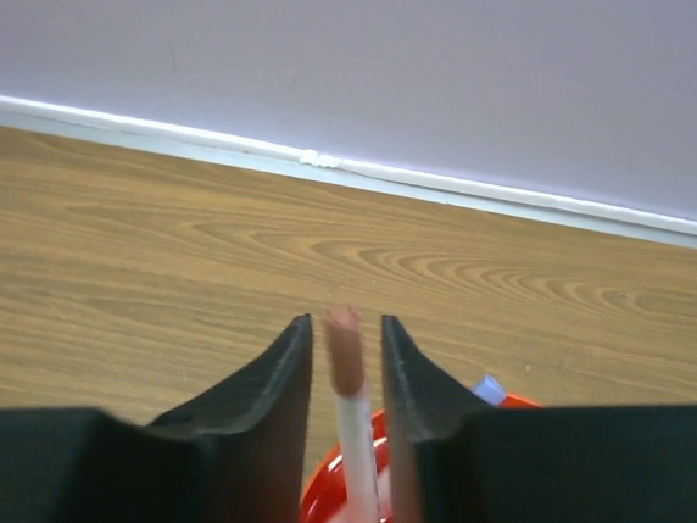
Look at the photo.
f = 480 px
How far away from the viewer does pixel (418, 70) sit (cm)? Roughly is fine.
Around 33 cm

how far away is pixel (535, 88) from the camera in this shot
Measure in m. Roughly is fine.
Around 0.33 m

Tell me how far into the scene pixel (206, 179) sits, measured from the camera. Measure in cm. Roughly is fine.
Around 39 cm

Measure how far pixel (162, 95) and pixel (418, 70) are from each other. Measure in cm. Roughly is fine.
Around 21 cm

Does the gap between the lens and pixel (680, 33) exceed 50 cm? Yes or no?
No

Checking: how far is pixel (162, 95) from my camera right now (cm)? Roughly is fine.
Around 40 cm

